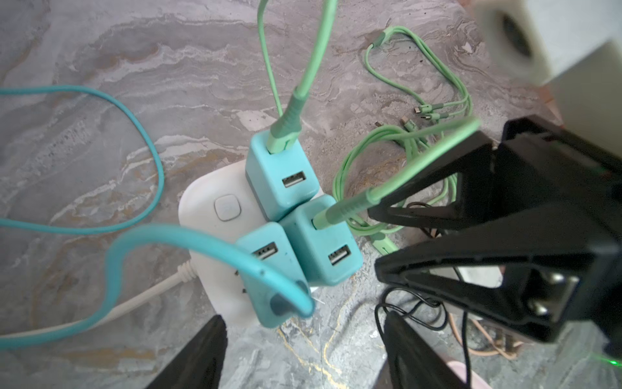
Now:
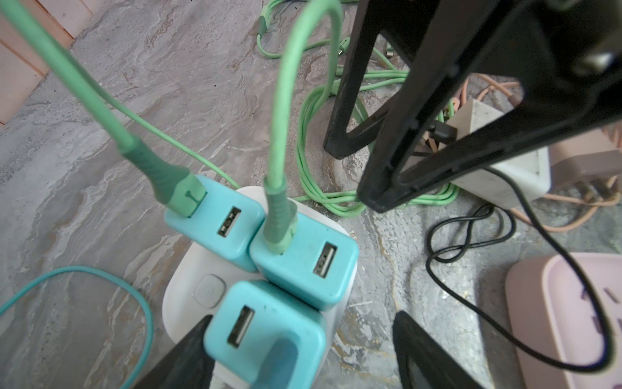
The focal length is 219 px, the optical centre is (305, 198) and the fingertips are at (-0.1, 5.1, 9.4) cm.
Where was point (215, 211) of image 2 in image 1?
[289, 164]
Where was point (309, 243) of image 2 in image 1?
[336, 237]
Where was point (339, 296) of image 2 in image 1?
[335, 282]
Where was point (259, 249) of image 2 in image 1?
[303, 214]
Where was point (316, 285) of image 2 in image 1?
[325, 265]
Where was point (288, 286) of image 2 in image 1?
[304, 252]
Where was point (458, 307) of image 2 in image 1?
[376, 349]
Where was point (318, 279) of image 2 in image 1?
[328, 263]
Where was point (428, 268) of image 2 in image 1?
[375, 310]
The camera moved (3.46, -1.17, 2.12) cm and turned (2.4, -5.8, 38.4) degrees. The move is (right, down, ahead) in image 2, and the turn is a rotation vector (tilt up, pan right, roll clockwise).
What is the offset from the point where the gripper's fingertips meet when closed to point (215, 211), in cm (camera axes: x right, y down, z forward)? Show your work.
Match in image 1: (289, 164)
Lens distortion: small
With the camera's turn undone = (289, 164) rotated by (-2.4, 5.8, -38.4) degrees = (295, 183)
Parallax in x = 295 - 215 = 80 px
Pixels from centre = 295 - 305 = -10 px
Depth = (focal length * move right - pixels from centre * move ahead) / parallax = (219 * 3.46 - (-10) * 2.12) / 80 = (757.74 - (-21.2)) / 80 = 778.94 / 80 = 9.7 cm
Right of the camera = (x - centre x) * depth / focal length = (215 - 305) * 9.7 / 219 = -4.0 cm
Down from the camera = (y - centre y) * depth / focal length = (211 - 198) * 9.7 / 219 = 0.6 cm
From the fingertips = (right, down, depth) - fingertips = (-4.0, 0.6, 9.7) - (-0.1, 5.1, 9.4) = (-3.9, -4.5, 0.3) cm
Would the fingertips close on that exact spot? no
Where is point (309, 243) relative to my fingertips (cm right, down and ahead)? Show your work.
Match in image 1: (336, 237)
Lens distortion: small
With the camera's turn undone = (336, 237) rotated by (-2.4, 5.8, -38.4) degrees = (379, 211)
Parallax in x = 379 - 309 = 70 px
Pixels from centre = 379 - 305 = 74 px
Depth = (focal length * move right - pixels from centre * move ahead) / parallax = (219 * 3.46 - 74 * 2.12) / 70 = (757.74 - 156.88) / 70 = 600.86 / 70 = 8.6 cm
Right of the camera = (x - centre x) * depth / focal length = (309 - 305) * 8.6 / 219 = 0.2 cm
Down from the camera = (y - centre y) * depth / focal length = (243 - 198) * 8.6 / 219 = 1.8 cm
From the fingertips = (right, down, depth) - fingertips = (0.2, 1.8, 8.6) - (-0.1, 5.1, 9.4) = (0.3, -3.3, -0.8) cm
Would the fingertips close on that exact spot? no
